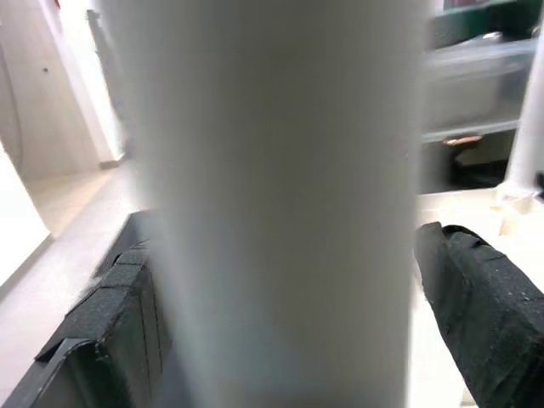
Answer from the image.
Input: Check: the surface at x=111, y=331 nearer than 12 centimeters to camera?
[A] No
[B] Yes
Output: B
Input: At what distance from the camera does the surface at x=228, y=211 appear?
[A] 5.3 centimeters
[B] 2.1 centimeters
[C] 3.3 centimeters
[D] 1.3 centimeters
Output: A
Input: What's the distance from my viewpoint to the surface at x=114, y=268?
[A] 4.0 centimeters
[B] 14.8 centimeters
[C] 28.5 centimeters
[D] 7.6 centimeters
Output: D
